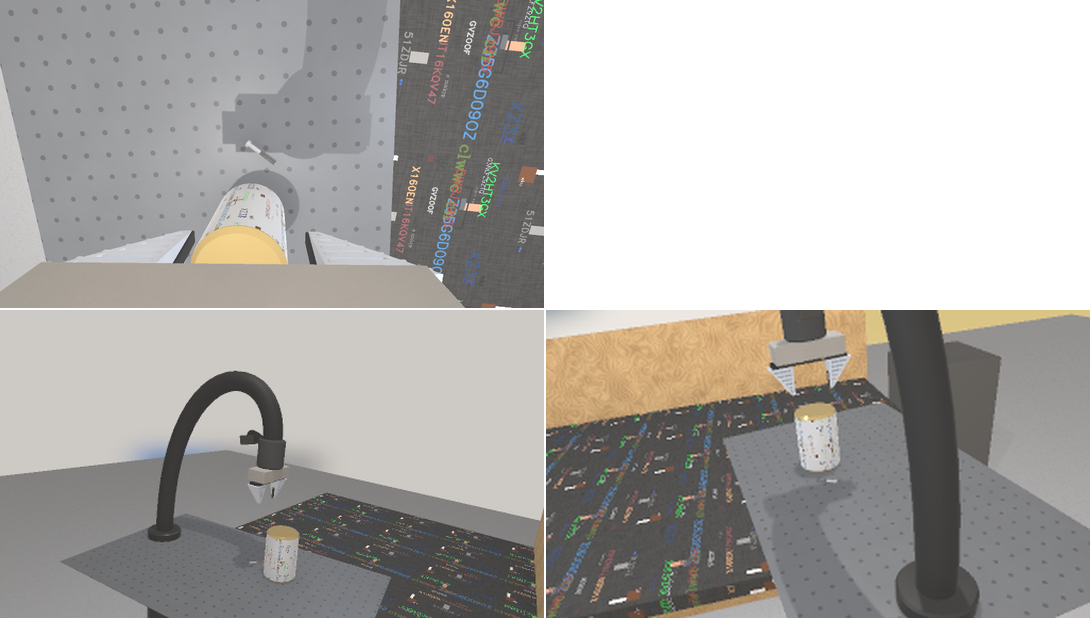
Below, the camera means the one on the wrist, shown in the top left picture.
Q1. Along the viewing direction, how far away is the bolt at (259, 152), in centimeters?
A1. 28.5 cm, roughly.

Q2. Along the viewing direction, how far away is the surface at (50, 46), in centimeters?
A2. 27.3 cm, roughly.

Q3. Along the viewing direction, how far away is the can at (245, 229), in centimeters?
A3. 19.3 cm, roughly.

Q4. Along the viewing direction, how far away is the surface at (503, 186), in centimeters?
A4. 29.5 cm, roughly.

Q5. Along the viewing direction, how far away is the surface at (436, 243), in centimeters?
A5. 30.9 cm, roughly.

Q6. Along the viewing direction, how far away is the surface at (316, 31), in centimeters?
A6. 26.6 cm, roughly.

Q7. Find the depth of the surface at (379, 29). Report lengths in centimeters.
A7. The surface at (379, 29) sits about 26.5 cm away.

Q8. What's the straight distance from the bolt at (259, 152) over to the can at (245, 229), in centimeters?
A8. Straight line: 10.8 cm.

